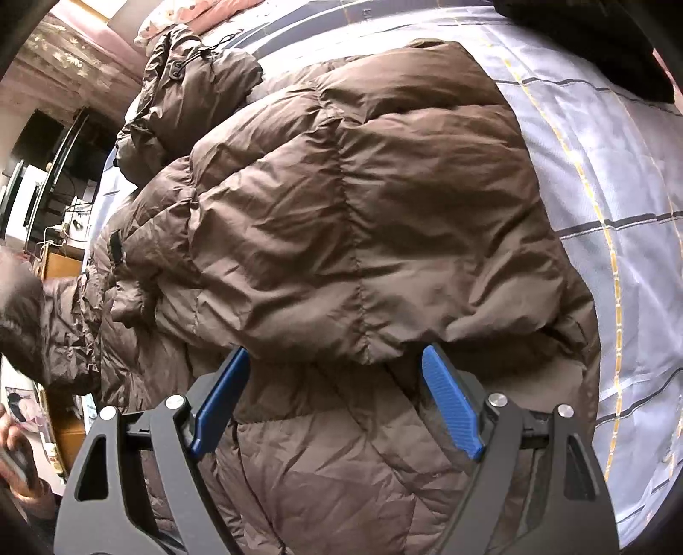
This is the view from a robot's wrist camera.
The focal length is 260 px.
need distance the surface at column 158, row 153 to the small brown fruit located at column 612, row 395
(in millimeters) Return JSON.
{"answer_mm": null}

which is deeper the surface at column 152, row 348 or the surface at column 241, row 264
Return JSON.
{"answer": "surface at column 152, row 348"}

